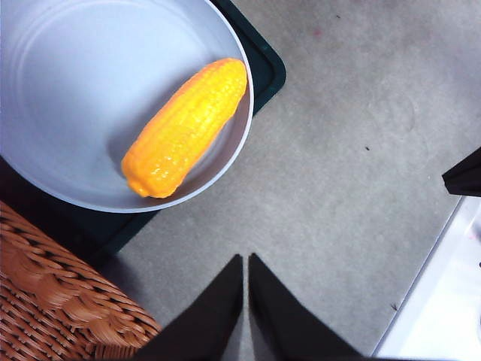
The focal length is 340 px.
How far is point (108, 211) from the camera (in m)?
0.268
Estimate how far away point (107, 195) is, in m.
0.259
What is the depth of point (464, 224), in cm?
39.4
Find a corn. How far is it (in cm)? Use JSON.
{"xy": [186, 126], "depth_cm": 25.0}
